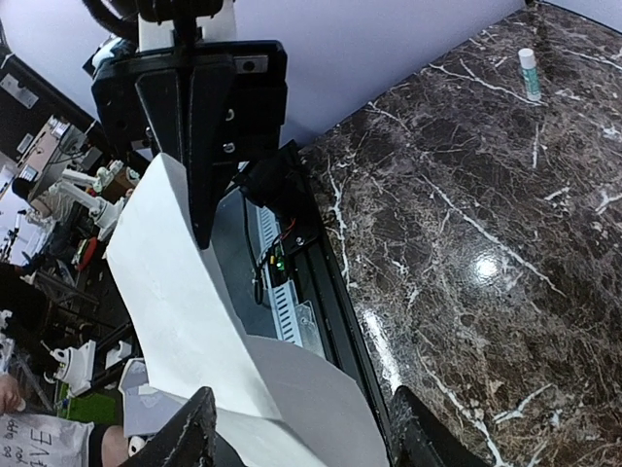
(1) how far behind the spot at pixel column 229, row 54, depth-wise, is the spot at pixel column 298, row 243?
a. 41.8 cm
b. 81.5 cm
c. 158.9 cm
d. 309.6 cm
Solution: a
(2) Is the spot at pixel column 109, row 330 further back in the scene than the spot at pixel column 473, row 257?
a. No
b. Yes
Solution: b
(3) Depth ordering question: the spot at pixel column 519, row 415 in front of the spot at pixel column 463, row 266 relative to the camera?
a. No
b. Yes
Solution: b
